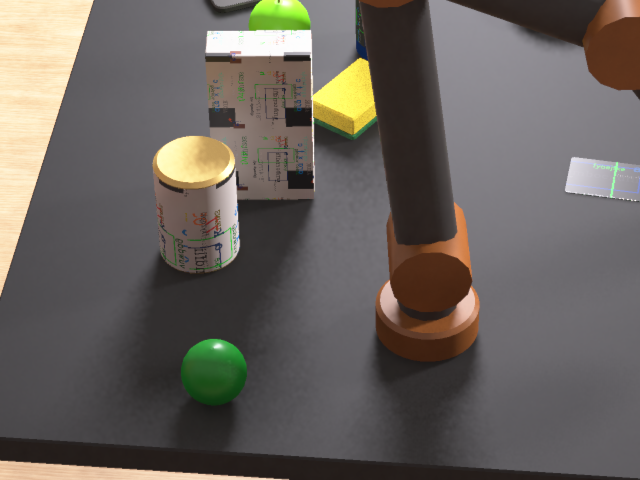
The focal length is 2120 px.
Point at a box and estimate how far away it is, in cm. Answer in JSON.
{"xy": [264, 109], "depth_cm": 195.5}
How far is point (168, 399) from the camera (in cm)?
183.1
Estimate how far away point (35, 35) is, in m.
3.430
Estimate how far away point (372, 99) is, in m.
2.098
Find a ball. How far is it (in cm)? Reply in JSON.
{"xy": [214, 372], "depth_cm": 178.7}
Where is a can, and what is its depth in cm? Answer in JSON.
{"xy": [196, 204], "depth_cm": 189.0}
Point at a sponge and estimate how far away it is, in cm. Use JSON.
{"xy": [346, 102], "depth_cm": 209.5}
